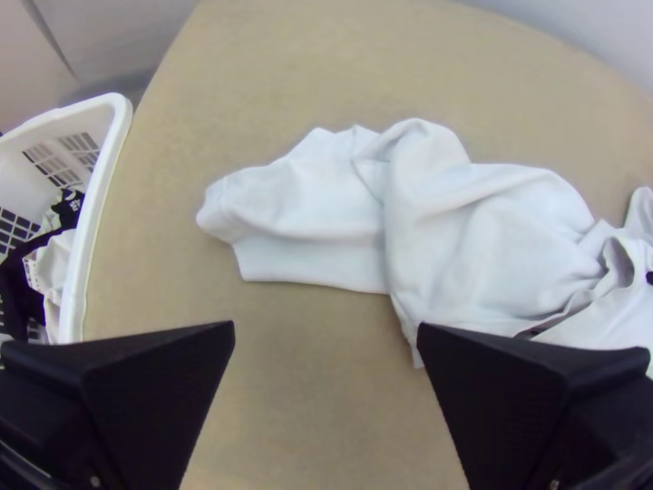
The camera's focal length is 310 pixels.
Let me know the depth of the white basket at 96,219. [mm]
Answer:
About 228 millimetres from the camera.
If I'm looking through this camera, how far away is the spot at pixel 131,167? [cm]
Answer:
It's about 24.7 centimetres away.
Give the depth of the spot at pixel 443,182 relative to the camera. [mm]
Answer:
190 millimetres.
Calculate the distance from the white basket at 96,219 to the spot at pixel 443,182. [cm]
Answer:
About 28.6 centimetres apart.
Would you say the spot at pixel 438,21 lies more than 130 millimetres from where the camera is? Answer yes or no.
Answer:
yes
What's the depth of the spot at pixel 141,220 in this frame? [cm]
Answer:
It's 23.1 centimetres away.
